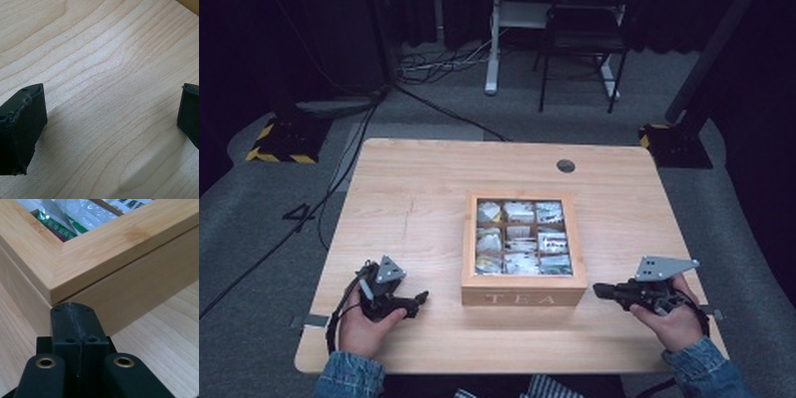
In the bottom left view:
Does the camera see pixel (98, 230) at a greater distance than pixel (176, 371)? no
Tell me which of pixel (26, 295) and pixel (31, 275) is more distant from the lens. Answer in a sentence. Looking at pixel (26, 295) and pixel (31, 275), the one further back is pixel (26, 295).
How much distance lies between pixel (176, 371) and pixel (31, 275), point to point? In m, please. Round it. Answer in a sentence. In the real scene, pixel (176, 371) and pixel (31, 275) are separated by 0.13 m, point to point.
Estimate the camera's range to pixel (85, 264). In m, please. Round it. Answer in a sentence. The estimated depth of pixel (85, 264) from the camera is 0.12 m.
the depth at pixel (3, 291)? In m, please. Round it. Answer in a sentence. Relative to the camera, pixel (3, 291) sits at a depth of 0.21 m.
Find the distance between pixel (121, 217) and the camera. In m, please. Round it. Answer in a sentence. In camera coordinates, pixel (121, 217) has a depth of 0.14 m.
